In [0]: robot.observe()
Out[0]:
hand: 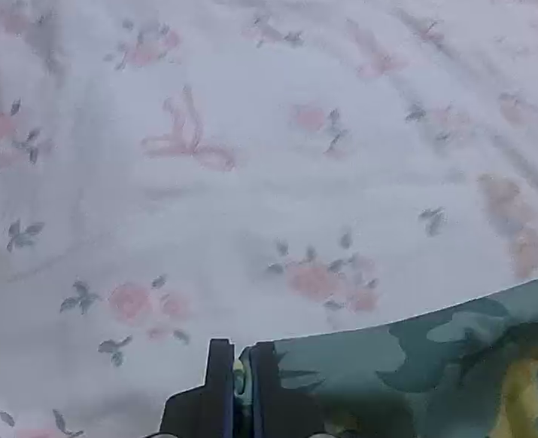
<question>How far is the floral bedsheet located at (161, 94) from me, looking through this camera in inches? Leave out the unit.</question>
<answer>10.5</answer>
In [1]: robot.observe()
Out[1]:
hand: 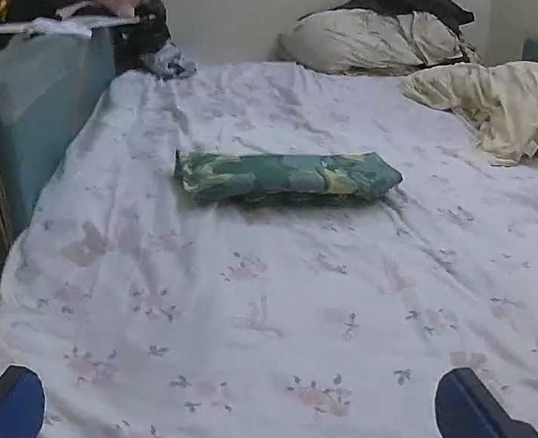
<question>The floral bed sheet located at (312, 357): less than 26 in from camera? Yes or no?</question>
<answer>yes</answer>
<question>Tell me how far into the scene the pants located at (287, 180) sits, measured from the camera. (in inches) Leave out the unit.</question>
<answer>24.3</answer>
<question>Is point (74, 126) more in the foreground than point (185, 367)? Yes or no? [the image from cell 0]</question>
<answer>no</answer>
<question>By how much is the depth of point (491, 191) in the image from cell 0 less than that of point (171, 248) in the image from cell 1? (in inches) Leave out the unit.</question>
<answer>9.6</answer>
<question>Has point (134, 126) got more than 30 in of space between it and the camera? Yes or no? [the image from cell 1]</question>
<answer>yes</answer>
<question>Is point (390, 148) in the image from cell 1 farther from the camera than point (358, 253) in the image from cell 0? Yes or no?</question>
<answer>yes</answer>
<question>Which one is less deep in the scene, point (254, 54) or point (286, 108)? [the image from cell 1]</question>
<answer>point (286, 108)</answer>
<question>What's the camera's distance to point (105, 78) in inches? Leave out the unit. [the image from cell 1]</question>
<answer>43.3</answer>
